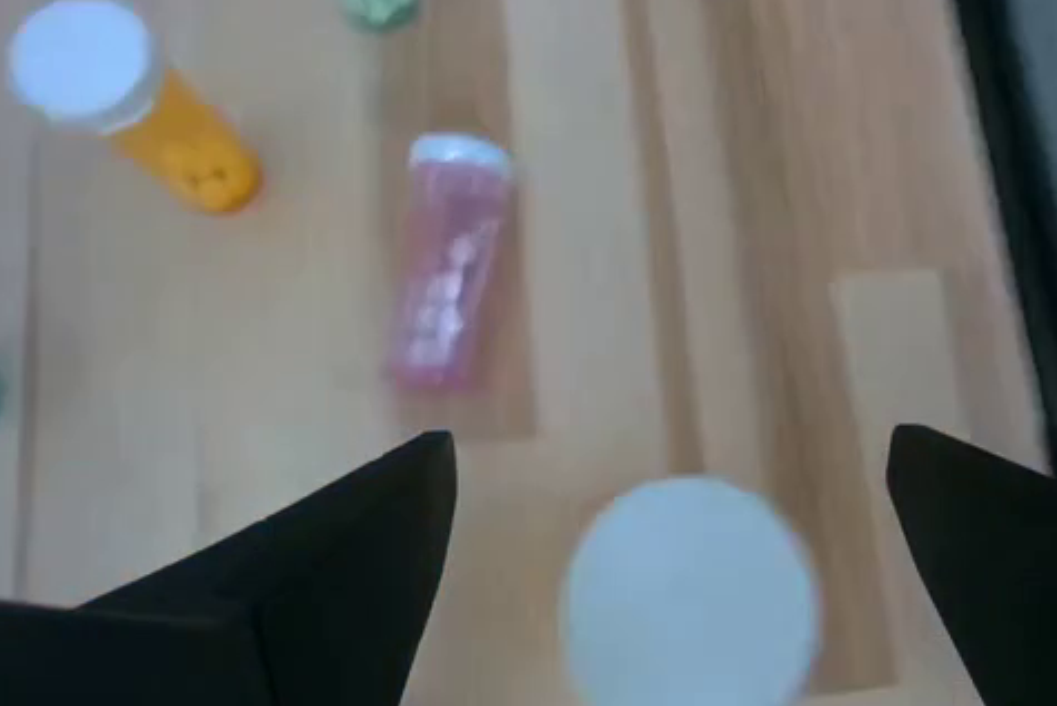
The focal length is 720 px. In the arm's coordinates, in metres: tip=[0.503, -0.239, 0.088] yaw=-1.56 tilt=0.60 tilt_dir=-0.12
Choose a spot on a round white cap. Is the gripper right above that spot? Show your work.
Round white cap: at (693, 591)
Where the gripper would land: (650, 468)
Gap right in the image ≈ 0.007 m
Gap up in the image ≈ -0.021 m
Image right, in the arm's axes = (cos(yaw), sin(yaw)) = (cos(-1.56), sin(-1.56)) = (0.011, -1.000)
Image up, in the arm's axes = (-sin(yaw), cos(yaw)) = (1.000, 0.011)
Move = gap right × image right + gap up × image up = 0.007 × (0.011, -1.000) + (-0.021) × (1.000, 0.011) = (-0.021, -0.007) m
Target = tip + move = (0.503, -0.239) + (-0.021, -0.007) = (0.482, -0.246) m
Distance to move = √((-0.021)² + (-0.007)²) = 0.022 m
Lined up (within 0.02 m)? 0.022 ≥ 0.02, so no
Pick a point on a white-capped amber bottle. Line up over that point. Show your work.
White-capped amber bottle: at (94, 74)
Where the gripper would land: (650, 468)
Gap right in the image ≈ -0.109 m
Gap up in the image ≈ 0.077 m
Image right, in the arm's axes = (cos(yaw), sin(yaw)) = (cos(-1.56), sin(-1.56)) = (0.011, -1.000)
Image up, in the arm's axes = (-sin(yaw), cos(yaw)) = (1.000, 0.011)
Move = gap right × image right + gap up × image up = -0.109 × (0.011, -1.000) + 0.077 × (1.000, 0.011) = (0.076, 0.110) m
Target = tip + move = (0.503, -0.239) + (0.076, 0.110) = (0.579, -0.129) m
Distance to move = √(0.076² + 0.110²) = 0.134 m
Lined up already (within 0.02 m)? 0.134 ≥ 0.02, so no
